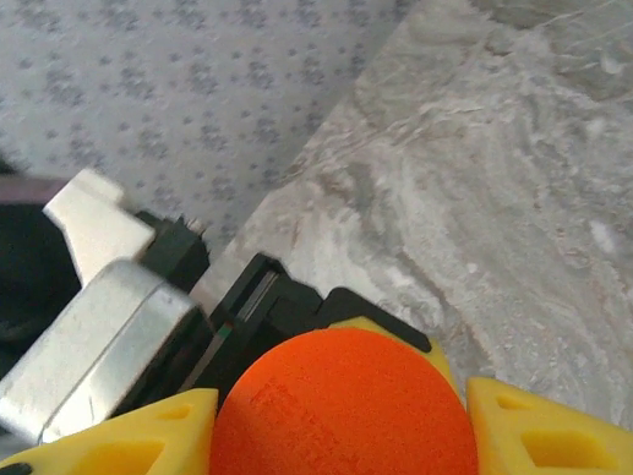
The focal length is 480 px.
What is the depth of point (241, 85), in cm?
69.9
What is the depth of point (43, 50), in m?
0.561
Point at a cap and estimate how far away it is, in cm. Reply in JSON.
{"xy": [344, 410], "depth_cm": 8.2}
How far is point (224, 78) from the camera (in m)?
0.684
